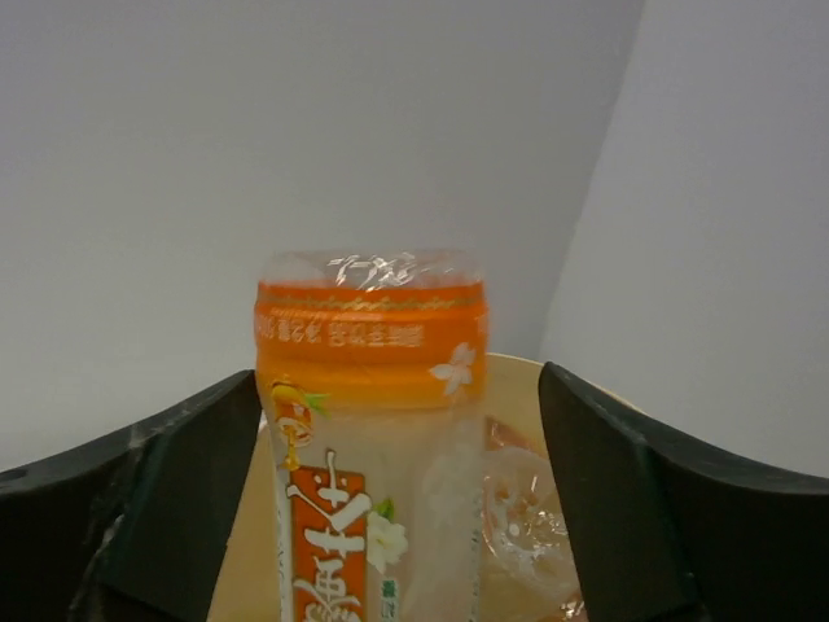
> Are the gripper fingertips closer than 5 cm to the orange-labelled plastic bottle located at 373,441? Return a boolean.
True
